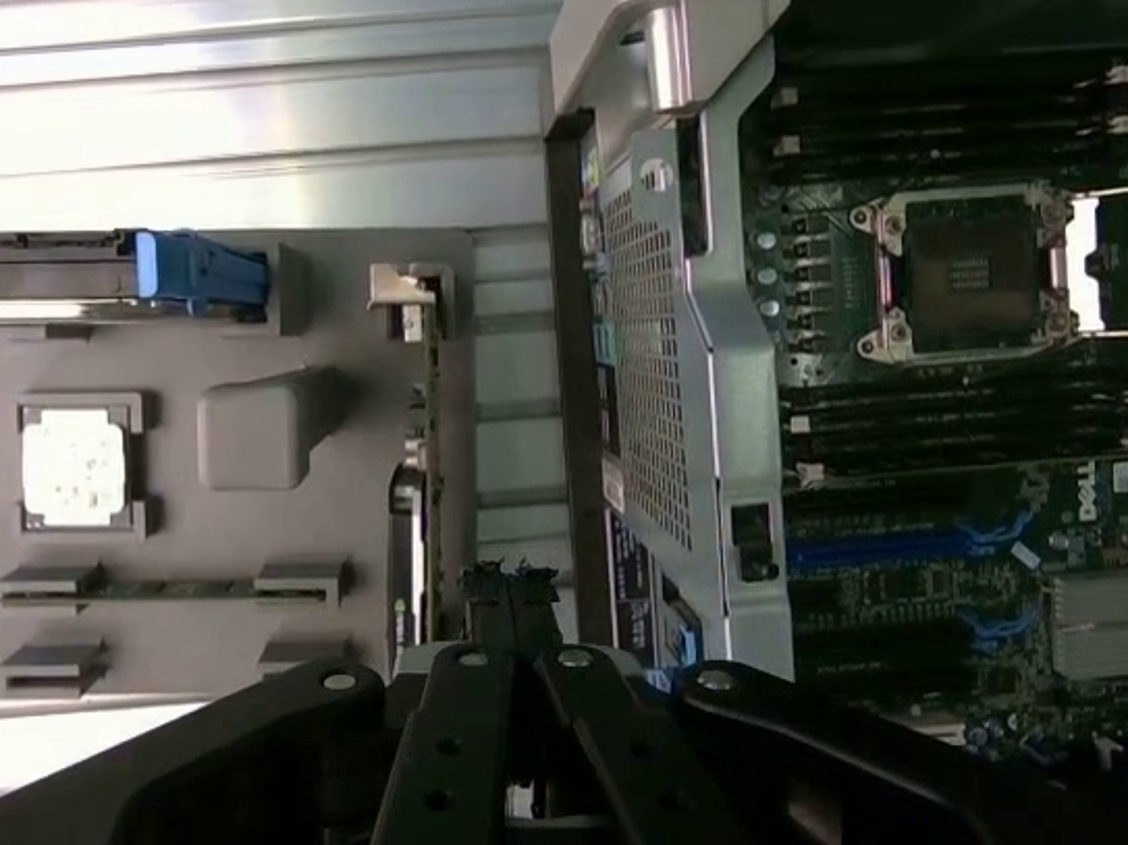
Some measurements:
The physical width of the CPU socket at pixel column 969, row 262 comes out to 8.1 cm.
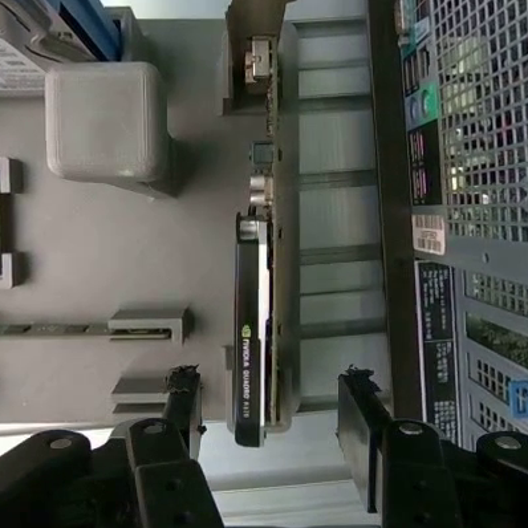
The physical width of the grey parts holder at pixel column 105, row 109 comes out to 3.0 cm.
